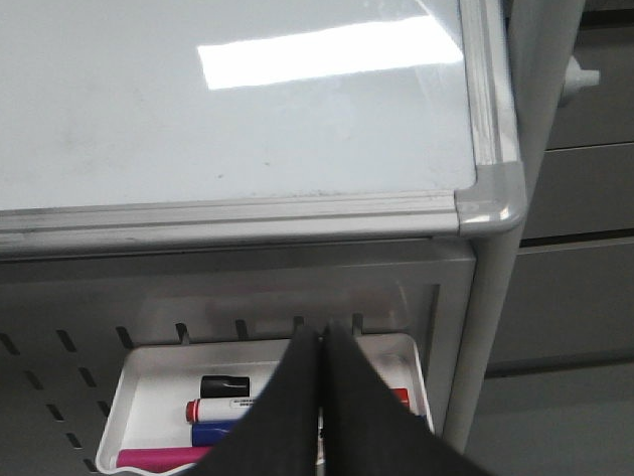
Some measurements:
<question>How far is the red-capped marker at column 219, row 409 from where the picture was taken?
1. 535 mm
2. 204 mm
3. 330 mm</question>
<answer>3</answer>
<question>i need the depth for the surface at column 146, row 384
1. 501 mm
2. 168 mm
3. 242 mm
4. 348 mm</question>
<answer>4</answer>
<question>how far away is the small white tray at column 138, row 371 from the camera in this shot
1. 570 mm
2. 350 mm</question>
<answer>2</answer>
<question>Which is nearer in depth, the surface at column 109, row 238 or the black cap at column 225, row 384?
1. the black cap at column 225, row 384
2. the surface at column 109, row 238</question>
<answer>2</answer>
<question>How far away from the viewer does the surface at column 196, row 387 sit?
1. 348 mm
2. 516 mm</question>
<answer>1</answer>
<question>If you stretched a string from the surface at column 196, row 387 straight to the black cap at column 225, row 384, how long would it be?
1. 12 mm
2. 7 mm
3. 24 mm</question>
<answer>3</answer>
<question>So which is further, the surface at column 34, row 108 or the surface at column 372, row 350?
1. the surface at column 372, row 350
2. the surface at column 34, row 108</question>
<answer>1</answer>
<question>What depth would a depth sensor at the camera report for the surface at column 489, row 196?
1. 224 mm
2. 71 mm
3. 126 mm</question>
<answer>1</answer>
